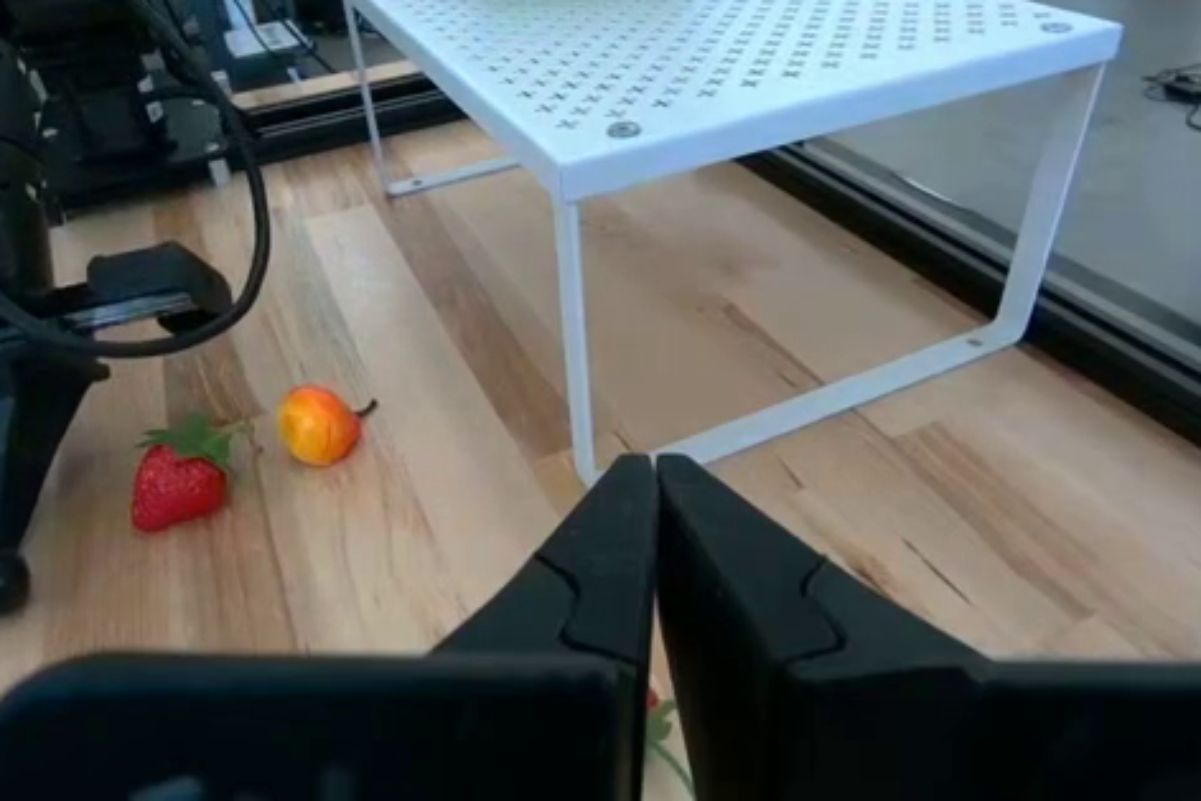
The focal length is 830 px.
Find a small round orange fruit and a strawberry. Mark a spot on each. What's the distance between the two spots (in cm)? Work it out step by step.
Small round orange fruit: pixel (316, 418), depth ~ 32.6 cm
Strawberry: pixel (181, 471), depth ~ 30.3 cm
Difference in the image plane ~ 4.6 cm
Depth difference = 32.6 - 30.3 = 2.3 cm
Distance = sqrt(difference in the image plane**2 + depth difference**2) = sqrt(4.6**2 + 2.3**2) = 5.1 cm
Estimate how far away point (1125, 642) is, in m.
0.249
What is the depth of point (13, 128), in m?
0.313
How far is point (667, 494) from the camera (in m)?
0.090
